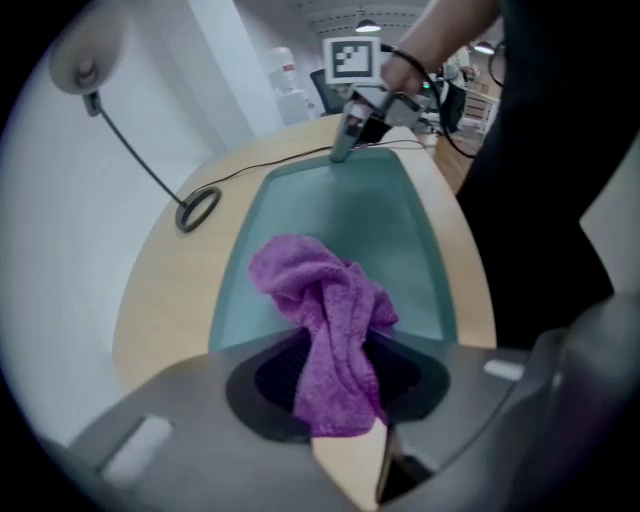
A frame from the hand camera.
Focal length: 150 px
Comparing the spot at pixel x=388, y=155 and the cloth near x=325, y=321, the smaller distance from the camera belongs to the cloth near x=325, y=321.
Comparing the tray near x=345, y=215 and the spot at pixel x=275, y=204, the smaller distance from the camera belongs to the tray near x=345, y=215.
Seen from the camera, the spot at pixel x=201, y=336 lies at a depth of 14.9 cm.
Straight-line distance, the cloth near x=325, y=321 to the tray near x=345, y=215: 12.9 cm.
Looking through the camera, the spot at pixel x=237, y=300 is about 16.3 cm away.
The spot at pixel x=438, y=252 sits 13.2 cm from the camera.
